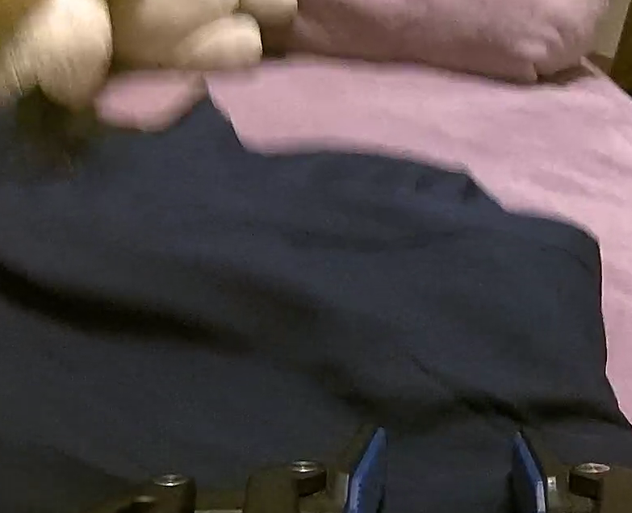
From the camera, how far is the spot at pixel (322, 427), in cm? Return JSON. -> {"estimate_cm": 17.7}
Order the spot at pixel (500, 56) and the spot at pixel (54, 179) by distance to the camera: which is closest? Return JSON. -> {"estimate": "spot at pixel (54, 179)"}
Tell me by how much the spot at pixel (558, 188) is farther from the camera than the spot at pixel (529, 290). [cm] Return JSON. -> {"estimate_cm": 17.8}
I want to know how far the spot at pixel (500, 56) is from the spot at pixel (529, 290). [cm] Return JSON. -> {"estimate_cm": 45.9}
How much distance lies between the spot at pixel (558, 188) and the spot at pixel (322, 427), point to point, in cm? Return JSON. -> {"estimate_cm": 28.6}
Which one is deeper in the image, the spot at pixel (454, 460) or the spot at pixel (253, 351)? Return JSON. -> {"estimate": "spot at pixel (253, 351)"}
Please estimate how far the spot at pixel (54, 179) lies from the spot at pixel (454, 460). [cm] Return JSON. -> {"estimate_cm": 28.2}
